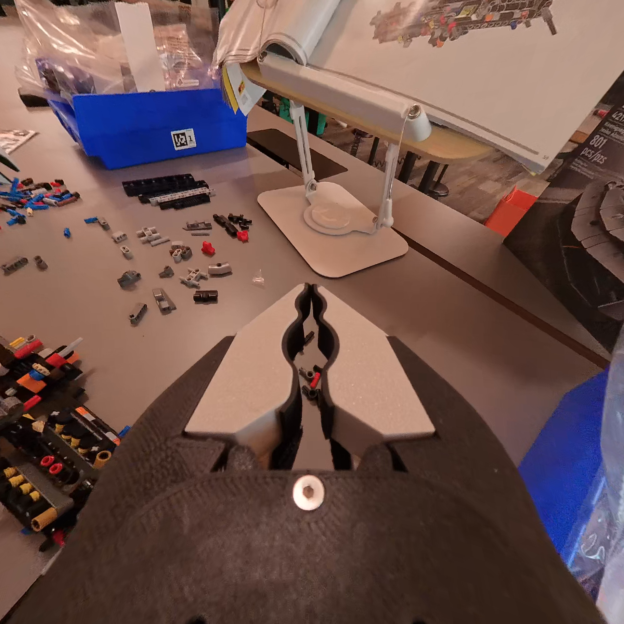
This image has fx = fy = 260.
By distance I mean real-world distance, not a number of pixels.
* **line length the spot at pixel (548,242) to the spot at pixel (493,283):** 10 cm
* **viewer distance to the spot at pixel (493,283):** 37 cm
* **lens-to-spot at pixel (161,560) distance:** 4 cm
* **farther object (the spot at pixel (421,399) | the spot at pixel (135,391)):** the spot at pixel (135,391)
* **nearest pick (the spot at pixel (142,336), the spot at pixel (234,346)):** the spot at pixel (234,346)
* **depth at the spot at pixel (548,242):** 37 cm
* **d(the spot at pixel (142,336), the spot at pixel (421,399)):** 27 cm
